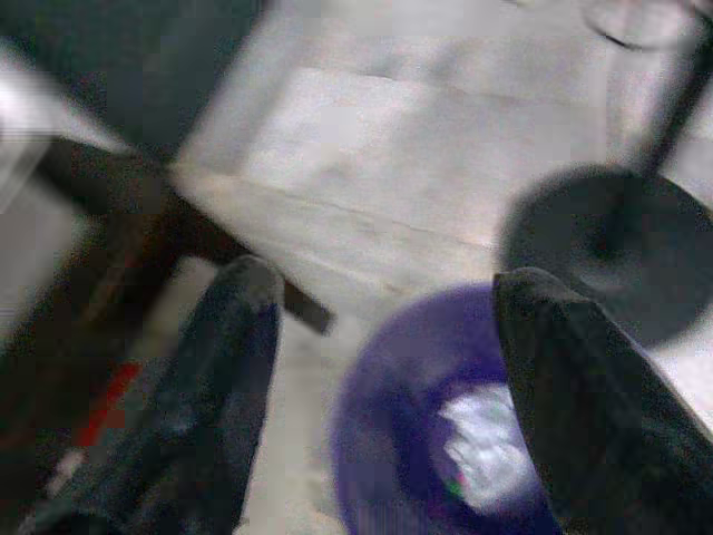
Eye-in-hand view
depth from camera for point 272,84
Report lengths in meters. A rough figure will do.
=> 0.94 m or so.
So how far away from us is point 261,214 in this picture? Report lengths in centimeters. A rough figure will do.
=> Roughly 84 cm from the viewpoint.
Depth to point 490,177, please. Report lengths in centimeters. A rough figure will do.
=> Maybe 74 cm.
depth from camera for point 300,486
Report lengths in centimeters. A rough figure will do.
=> 65 cm from the camera.
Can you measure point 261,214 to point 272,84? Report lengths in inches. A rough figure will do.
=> About 12 in.
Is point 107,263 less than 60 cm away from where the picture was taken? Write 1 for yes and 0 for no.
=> 1
